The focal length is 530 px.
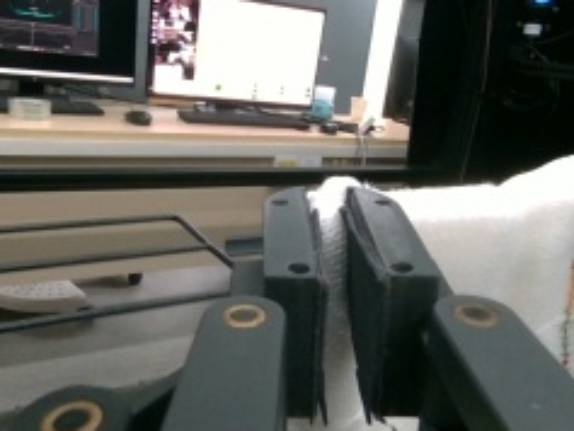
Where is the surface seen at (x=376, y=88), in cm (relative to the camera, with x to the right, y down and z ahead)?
(97.3, -139.1, 573.6)

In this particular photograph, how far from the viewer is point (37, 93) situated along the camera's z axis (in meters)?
1.623

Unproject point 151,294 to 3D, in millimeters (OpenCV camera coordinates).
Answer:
(-534, 308, 2057)

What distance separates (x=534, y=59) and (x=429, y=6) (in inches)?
12.93

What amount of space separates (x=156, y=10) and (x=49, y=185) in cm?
87.2

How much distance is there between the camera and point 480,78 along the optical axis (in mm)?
1443

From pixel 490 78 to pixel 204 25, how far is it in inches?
35.57

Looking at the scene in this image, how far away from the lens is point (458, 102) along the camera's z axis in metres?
1.498

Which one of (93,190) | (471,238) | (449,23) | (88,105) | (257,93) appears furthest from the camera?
(257,93)

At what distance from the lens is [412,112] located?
1.497m

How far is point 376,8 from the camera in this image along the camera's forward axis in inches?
211.79

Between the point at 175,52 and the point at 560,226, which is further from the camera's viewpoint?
the point at 175,52

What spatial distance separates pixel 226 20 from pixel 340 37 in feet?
12.444

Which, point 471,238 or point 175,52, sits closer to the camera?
point 471,238

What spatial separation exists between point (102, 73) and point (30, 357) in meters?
0.909

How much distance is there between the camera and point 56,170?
99.6cm

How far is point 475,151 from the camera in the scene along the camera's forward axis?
151.6 cm

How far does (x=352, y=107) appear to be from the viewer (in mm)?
2298

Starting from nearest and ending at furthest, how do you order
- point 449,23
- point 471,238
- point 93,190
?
point 471,238 → point 93,190 → point 449,23

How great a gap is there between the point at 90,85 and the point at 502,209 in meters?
1.702

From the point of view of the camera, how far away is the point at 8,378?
1478 mm

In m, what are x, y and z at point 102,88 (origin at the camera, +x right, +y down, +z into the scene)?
(-0.613, -0.424, 1.720)
